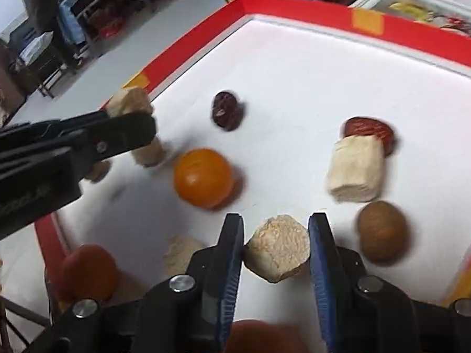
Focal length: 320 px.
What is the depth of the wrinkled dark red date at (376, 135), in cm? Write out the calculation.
Actual size ≈ 2.7 cm
Edges: (346, 122), (395, 143)
Size in pixels = sqrt((395 - 346)^2 + (143 - 122)^2) = 53 px
Distance = focal length * actual size / size in pixels = 320 * 2.7 / 53 = 16.3 cm
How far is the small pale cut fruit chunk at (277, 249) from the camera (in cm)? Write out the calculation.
Actual size ≈ 2.5 cm
Edges: (259, 275), (298, 222)
Size in pixels = sqrt((298 - 259)^2 + (275 - 222)^2) = 66 px
Distance = focal length * actual size / size in pixels = 320 * 2.5 / 66 = 12.1 cm
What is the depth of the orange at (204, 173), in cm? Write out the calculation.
Actual size ≈ 3.0 cm
Edges: (204, 148), (204, 208)
Size in pixels = 208 - 148 = 60 px
Distance = focal length * actual size / size in pixels = 320 * 3.0 / 60 = 16.0 cm
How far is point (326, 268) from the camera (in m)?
0.087
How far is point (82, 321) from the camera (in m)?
0.060
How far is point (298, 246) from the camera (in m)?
0.114
